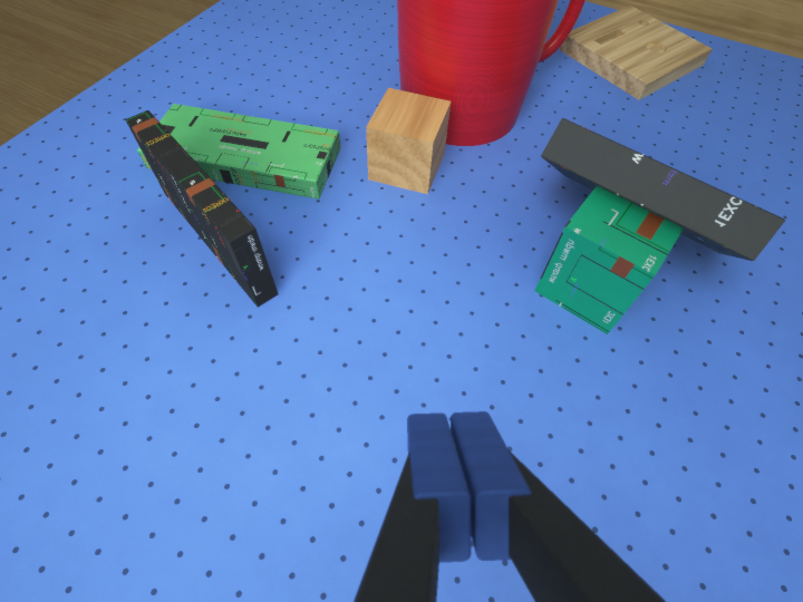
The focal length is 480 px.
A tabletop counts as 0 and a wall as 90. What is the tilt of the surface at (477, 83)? 87°
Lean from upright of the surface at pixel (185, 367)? 90°
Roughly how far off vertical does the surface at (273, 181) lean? 0°
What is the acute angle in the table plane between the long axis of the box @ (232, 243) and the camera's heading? 43°
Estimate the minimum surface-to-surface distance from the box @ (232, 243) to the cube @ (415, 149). 0.096 m
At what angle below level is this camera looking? 57°
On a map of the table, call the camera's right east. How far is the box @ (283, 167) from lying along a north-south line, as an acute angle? 80°
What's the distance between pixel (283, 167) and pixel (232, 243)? 0.101 m
